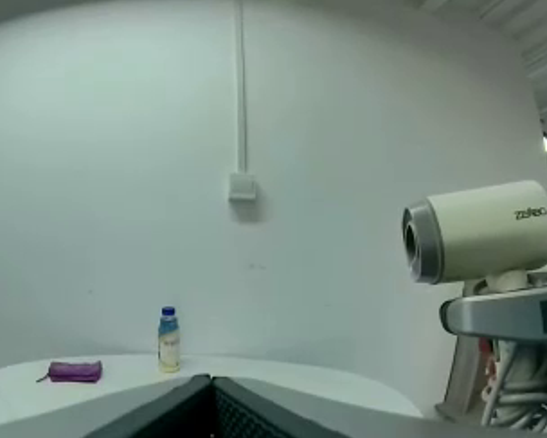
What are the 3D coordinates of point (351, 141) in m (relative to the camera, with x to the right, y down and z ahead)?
(0.320, -0.312, 1.106)

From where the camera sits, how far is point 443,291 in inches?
45.70

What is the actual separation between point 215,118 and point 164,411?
1.028 metres

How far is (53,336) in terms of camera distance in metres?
0.743

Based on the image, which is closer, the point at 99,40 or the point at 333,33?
the point at 99,40

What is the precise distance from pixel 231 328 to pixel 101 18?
143.0 cm

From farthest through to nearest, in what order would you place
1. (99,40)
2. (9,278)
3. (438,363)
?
(438,363) > (99,40) > (9,278)

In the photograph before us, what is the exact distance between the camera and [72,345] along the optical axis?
2.493 ft

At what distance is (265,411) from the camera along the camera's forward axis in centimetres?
7.5

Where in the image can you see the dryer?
(479,233)

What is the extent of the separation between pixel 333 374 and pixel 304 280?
13.47 inches

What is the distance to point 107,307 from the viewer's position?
2.665ft

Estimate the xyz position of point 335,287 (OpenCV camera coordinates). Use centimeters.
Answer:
(24.1, 25.6, 102.7)

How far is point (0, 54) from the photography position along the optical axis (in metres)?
0.783

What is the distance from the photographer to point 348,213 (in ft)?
3.507

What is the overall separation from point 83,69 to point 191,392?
1278mm

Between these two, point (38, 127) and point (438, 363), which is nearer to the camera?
point (38, 127)

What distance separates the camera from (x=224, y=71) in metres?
1.009
